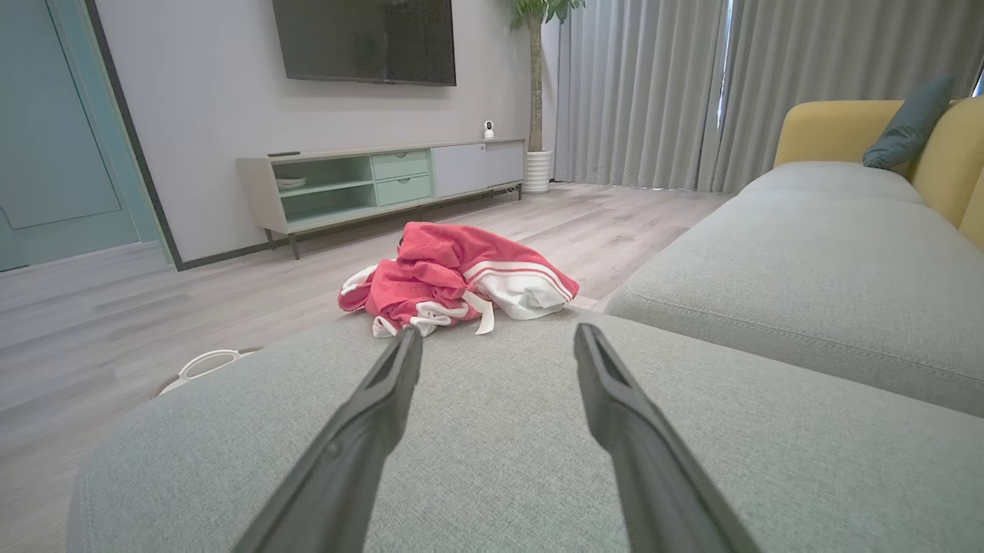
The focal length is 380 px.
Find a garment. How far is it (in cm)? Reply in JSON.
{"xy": [453, 277], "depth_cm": 40.5}
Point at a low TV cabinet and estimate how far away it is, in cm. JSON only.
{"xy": [383, 180], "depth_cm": 223.1}
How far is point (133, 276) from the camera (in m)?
1.847
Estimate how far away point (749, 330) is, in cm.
49.5
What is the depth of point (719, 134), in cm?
308.1
